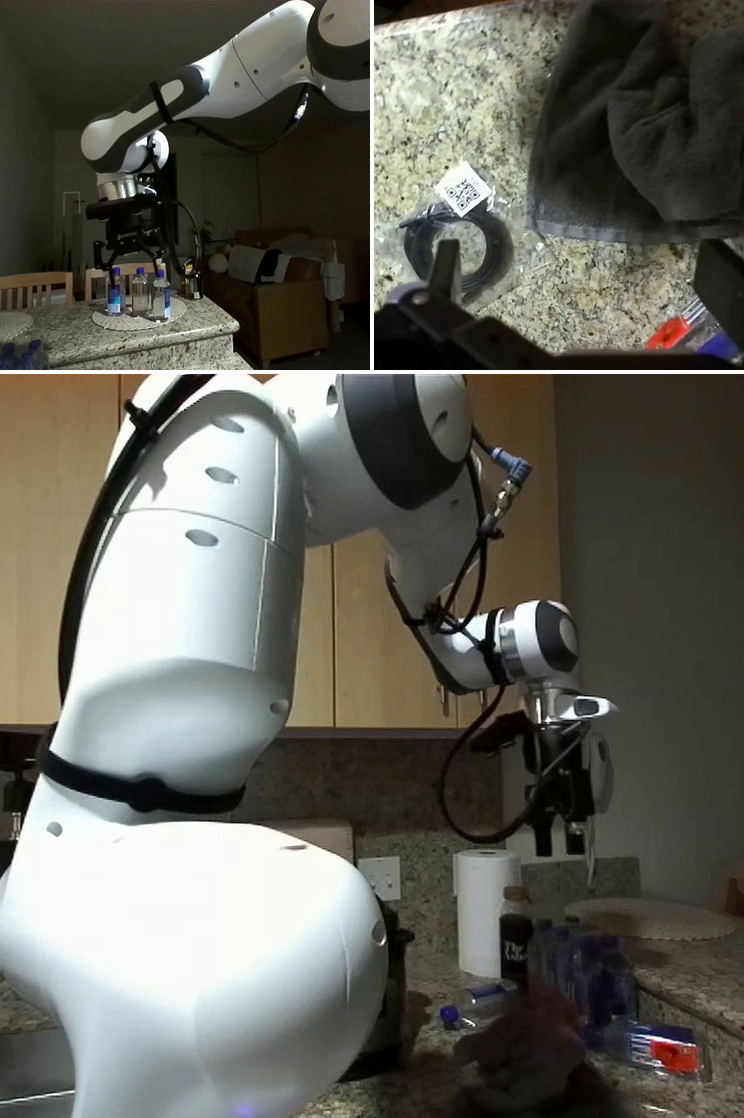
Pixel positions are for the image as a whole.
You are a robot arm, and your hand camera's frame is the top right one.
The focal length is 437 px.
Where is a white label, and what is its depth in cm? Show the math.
Pixel: (463, 190)
Endpoints: (447, 171), (476, 205)
Size in pixels = √((476 - 447)² + (205 - 171)²) = 45 px
Real size ≈ 5.6 cm
Distance = focal length · real size / size in pixels = 437 · 5.6 / 45 = 54.4 cm
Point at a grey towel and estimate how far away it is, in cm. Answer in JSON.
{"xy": [652, 131], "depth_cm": 41.5}
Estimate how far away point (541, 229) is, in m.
0.553
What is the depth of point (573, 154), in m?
0.508
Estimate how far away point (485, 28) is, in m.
0.494
